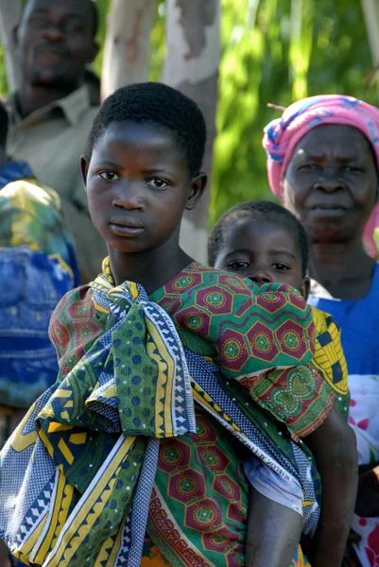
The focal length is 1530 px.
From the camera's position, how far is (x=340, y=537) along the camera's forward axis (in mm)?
3945

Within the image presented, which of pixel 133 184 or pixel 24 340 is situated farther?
pixel 24 340

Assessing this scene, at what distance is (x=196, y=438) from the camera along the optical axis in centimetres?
361

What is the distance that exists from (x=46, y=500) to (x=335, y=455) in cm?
76

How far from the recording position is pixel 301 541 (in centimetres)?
403

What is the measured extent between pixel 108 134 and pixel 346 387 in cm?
102

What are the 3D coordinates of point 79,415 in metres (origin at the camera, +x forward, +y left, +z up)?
(3.43, 0.25, -0.30)

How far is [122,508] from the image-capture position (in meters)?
3.37

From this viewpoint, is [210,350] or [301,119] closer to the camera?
[210,350]

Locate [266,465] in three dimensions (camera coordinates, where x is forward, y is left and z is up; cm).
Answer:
(364, -18, -43)

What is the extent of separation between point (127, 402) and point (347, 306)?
7.77ft

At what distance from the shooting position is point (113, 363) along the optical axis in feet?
11.2

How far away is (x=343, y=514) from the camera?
12.8 ft

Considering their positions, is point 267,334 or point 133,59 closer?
point 267,334

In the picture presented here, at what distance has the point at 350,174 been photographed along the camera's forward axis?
5768 mm

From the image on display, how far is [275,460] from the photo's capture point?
3.63 meters

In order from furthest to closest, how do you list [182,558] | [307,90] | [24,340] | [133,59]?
[307,90] > [133,59] > [24,340] > [182,558]

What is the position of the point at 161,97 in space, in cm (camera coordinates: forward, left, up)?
(373, 7, 45)

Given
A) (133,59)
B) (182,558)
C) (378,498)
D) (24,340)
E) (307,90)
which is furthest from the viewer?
(307,90)

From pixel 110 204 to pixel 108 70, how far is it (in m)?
5.20

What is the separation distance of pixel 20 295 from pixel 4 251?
0.17 meters

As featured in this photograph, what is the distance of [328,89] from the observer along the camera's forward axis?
1363 centimetres

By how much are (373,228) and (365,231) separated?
0.08m
